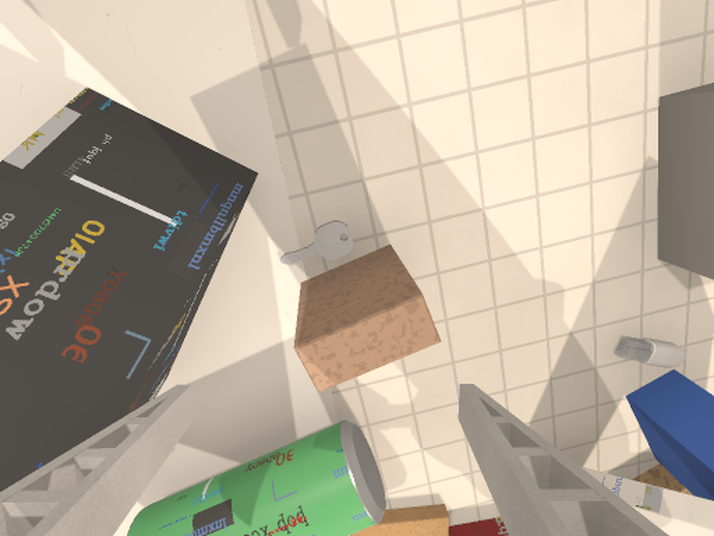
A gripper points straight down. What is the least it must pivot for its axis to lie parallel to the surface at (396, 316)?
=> 89°
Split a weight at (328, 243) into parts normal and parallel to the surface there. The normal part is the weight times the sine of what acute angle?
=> 90°
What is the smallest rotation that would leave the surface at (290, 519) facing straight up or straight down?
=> 25°
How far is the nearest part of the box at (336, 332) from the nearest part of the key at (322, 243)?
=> 0.5 centimeters
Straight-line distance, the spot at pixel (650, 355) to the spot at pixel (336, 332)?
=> 19.9 centimeters
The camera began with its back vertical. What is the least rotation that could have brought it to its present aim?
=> 71°
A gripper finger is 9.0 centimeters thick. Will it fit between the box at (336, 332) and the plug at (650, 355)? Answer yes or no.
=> yes
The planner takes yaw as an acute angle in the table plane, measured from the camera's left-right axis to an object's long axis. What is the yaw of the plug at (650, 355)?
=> 13°
